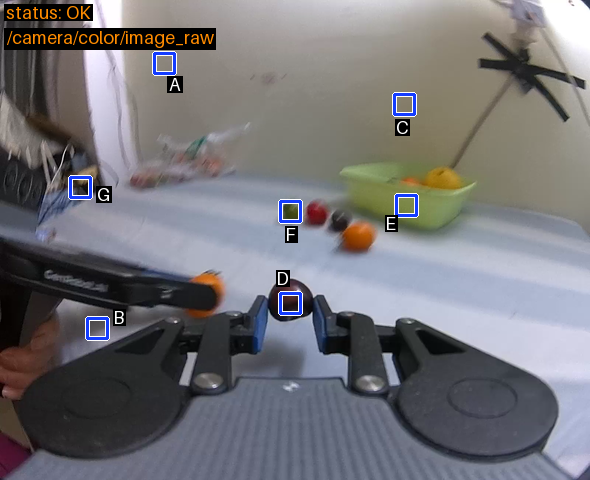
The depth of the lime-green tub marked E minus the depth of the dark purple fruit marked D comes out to 7 inches.
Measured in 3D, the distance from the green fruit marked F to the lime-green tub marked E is 6 inches.
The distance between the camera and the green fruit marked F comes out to 14 inches.
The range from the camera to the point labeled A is 24 inches.
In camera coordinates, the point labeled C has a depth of 16 inches.
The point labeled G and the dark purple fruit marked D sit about 34 inches from each other.
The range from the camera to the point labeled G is 26 inches.
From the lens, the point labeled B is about 8 inches away.
